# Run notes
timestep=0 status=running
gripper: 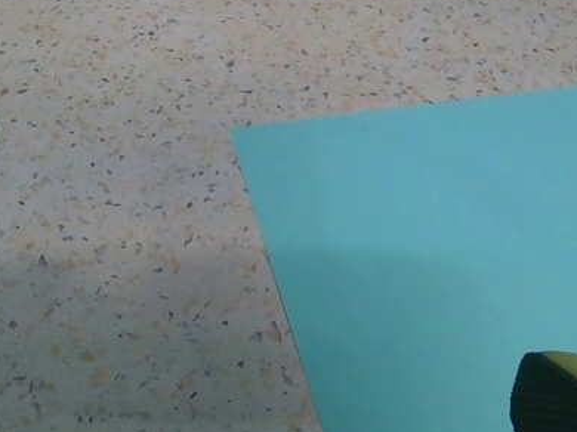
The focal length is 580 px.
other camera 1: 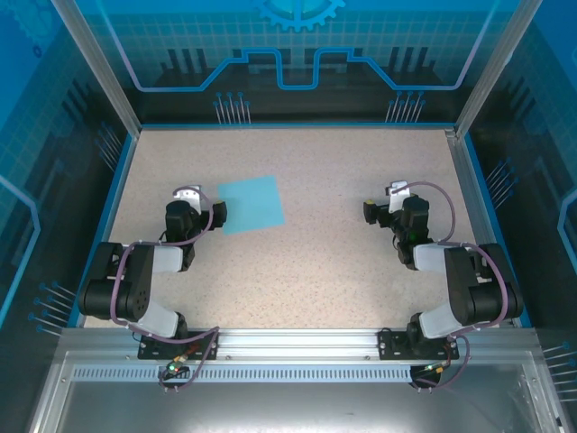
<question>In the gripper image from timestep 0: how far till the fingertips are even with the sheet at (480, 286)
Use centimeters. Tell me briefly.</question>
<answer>About 8.1 centimeters along the axis.</answer>
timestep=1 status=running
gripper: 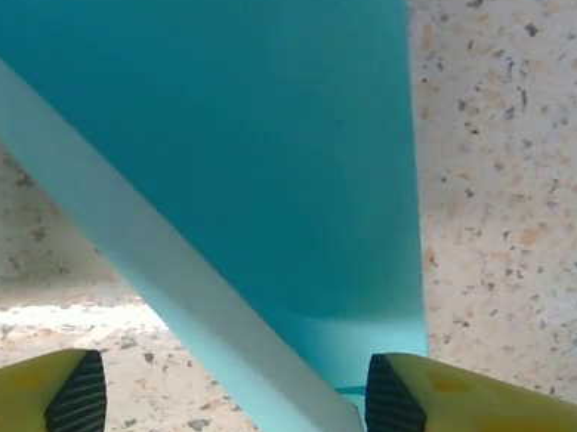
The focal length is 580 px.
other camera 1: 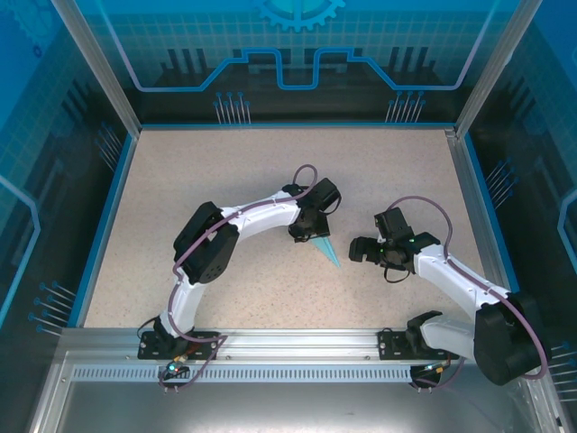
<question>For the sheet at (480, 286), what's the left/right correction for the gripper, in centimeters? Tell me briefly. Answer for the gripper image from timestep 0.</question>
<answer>Should be 7.9 centimeters right.</answer>
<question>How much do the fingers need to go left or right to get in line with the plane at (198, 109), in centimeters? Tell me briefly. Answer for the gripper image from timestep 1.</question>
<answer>Around 0.7 centimeters left.</answer>
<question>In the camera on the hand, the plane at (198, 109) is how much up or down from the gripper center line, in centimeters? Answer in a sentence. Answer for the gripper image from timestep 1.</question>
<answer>Nudge it 3.5 centimeters up.</answer>
